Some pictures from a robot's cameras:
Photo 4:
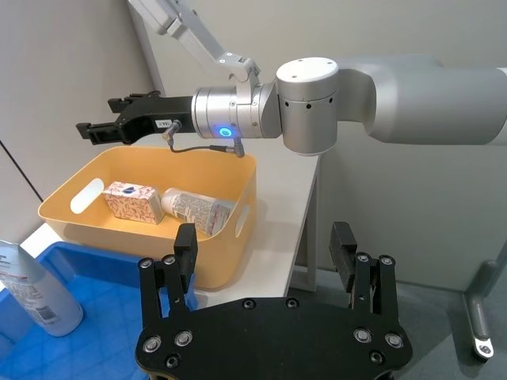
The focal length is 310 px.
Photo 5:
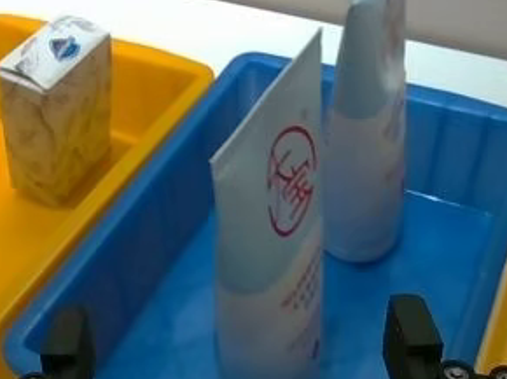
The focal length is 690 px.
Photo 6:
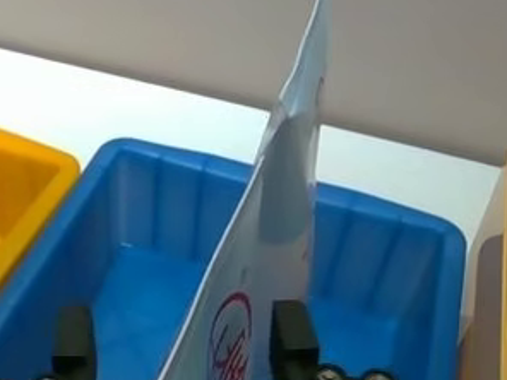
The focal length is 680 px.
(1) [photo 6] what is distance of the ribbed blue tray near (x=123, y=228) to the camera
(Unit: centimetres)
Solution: It's 36.4 cm away.
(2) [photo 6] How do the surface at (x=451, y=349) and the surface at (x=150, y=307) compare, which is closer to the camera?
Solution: Looks like the surface at (x=451, y=349).
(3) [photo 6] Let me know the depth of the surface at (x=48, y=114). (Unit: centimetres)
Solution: Roughly 47.4 cm.
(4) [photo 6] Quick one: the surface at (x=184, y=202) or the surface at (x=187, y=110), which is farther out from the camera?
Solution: It would be the surface at (x=187, y=110).
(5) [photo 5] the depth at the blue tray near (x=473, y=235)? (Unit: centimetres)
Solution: It's about 39.9 cm away.
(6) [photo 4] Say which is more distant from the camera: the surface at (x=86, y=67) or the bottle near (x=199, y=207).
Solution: The surface at (x=86, y=67), by depth.
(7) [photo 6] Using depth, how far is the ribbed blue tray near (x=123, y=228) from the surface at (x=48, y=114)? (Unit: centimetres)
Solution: ~15.4 cm
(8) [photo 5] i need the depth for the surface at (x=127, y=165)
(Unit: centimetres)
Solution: Maybe 34.2 cm.
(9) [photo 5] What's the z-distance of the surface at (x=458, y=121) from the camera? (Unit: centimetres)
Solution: Maybe 37.6 cm.
